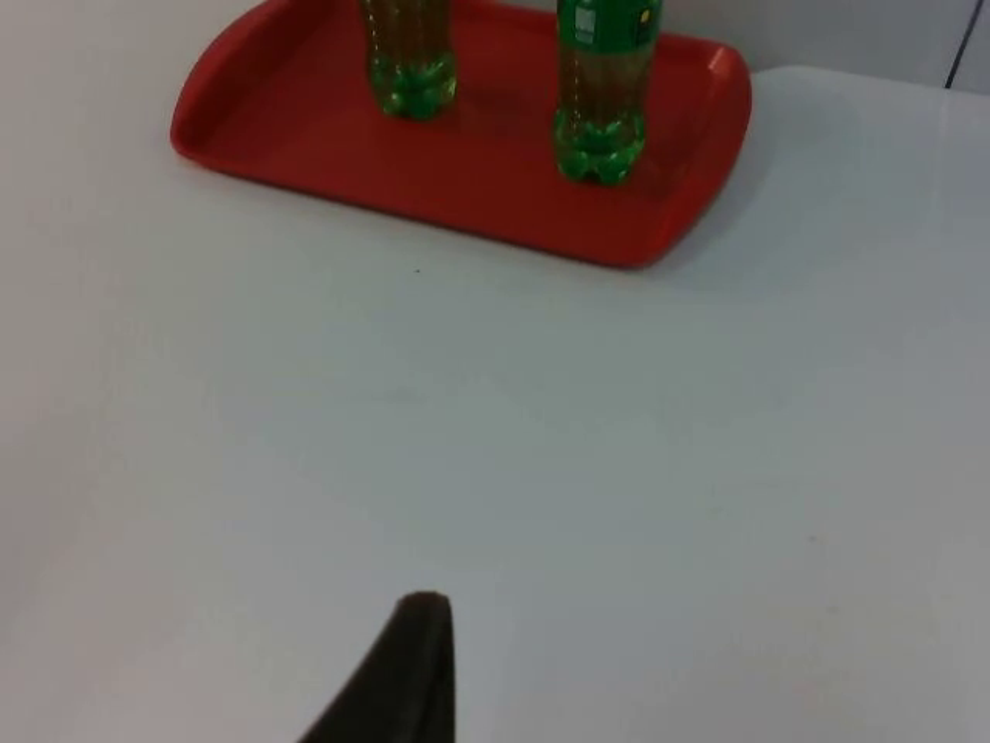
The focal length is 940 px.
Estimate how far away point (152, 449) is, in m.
0.495
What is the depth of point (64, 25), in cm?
78.7
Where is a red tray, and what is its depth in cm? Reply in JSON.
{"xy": [276, 109], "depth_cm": 69.1}
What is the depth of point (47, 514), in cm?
47.0
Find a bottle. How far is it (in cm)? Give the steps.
Location: (607, 34)
Edge pixels: (560, 90), (645, 92)
Apparent span = √((645 − 560)² + (92 − 90)²) = 85 px
Physical span ≈ 5.3 cm
Depth = focal length × physical span / apparent span = 940 × 5.3 / 85 = 58.6 cm
